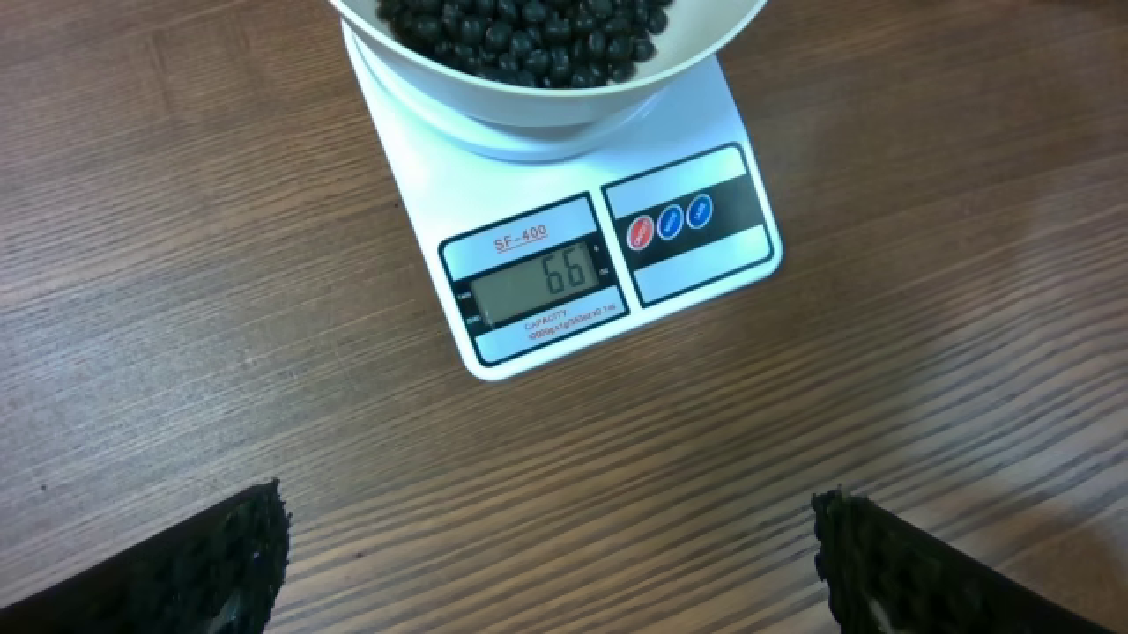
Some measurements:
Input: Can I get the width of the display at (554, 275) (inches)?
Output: Best guess: 0.8 inches.
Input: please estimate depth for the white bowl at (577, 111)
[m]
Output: Its depth is about 0.178 metres.
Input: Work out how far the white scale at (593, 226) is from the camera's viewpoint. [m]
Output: Estimated at 0.243 metres.
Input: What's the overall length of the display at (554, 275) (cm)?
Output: Around 5.1 centimetres long.
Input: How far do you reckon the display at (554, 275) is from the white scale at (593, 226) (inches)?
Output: Roughly 1.0 inches in a straight line.
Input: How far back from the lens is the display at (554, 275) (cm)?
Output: 24.1 centimetres from the camera.
